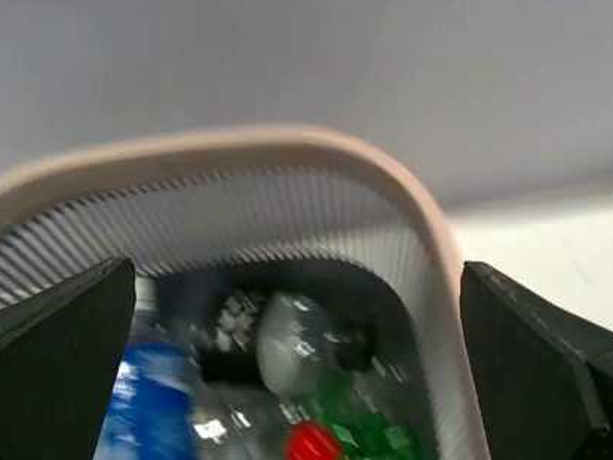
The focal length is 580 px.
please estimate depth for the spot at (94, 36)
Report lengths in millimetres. 372
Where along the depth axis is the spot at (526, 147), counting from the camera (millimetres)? 526
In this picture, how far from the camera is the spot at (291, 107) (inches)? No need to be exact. 18
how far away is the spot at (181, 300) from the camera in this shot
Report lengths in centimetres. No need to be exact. 40
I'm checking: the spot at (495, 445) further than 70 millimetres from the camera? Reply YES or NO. YES
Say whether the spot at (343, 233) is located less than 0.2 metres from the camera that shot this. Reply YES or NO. NO
